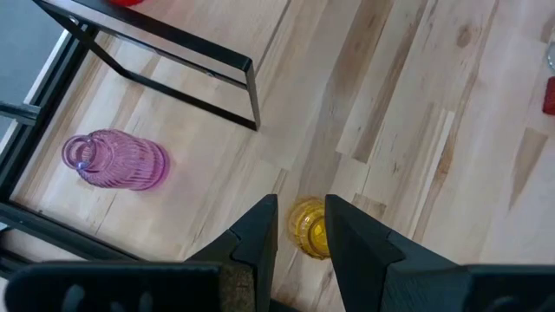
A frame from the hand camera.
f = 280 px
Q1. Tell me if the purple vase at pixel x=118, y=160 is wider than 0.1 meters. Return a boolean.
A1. false

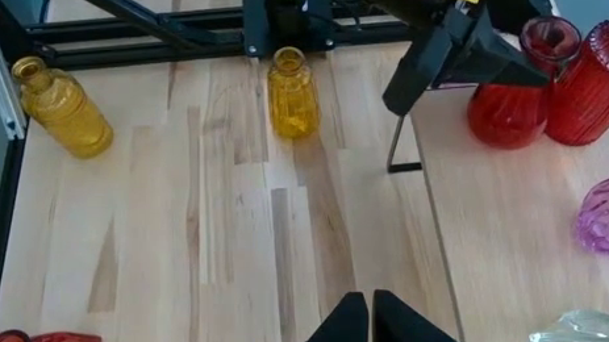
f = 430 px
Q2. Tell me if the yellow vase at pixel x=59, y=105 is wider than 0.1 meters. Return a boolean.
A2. false

